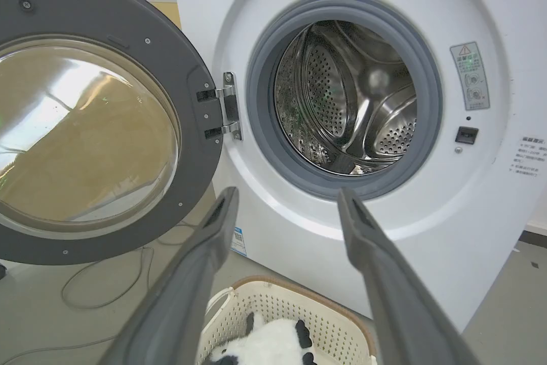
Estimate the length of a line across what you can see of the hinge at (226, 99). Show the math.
Physical span ≈ 11.9 cm
Edges: (223, 73), (231, 132)
Span in the image = sqrt((231 - 223)^2 + (132 - 73)^2) = 60 px
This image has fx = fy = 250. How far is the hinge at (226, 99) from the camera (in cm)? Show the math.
Distance = focal length * physical span / span in the image = 250 * 11.9 / 60 = 49.6 cm
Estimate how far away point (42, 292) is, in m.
0.699
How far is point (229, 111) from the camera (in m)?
0.517
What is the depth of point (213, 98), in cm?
47.7
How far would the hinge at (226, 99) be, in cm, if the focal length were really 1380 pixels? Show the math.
Distance = focal length * physical span / span in the image = 1380 * 11.9 / 60 = 273.7 cm
